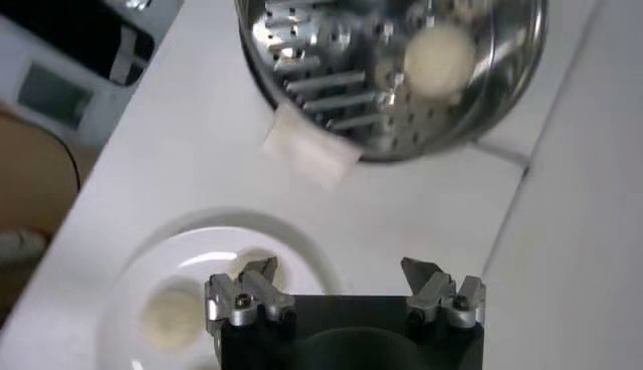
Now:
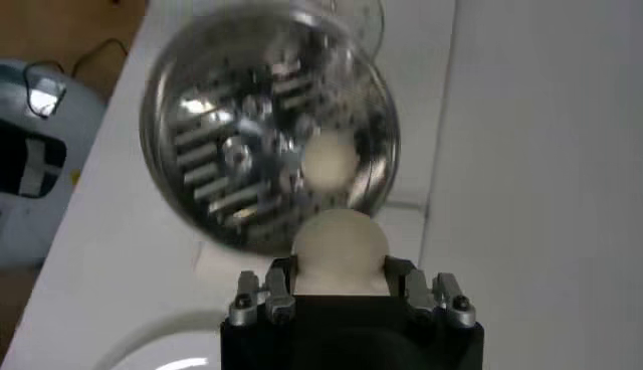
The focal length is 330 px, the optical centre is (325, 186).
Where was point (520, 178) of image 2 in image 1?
out of view
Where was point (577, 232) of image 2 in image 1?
out of view
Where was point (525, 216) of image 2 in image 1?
out of view
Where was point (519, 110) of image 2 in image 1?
out of view
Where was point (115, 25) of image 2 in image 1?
out of view
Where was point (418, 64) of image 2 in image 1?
out of view
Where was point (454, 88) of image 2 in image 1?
out of view
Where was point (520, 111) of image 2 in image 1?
out of view
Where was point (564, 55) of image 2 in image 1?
out of view
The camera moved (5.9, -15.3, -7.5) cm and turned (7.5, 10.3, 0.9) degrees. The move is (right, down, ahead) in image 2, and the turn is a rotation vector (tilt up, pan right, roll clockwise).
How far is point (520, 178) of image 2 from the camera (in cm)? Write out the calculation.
Same point in image 1: out of view, so can't triangulate
Depth ~ 66.6 cm
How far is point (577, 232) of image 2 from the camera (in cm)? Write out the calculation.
Same point in image 1: out of view, so can't triangulate
Depth ~ 70.2 cm
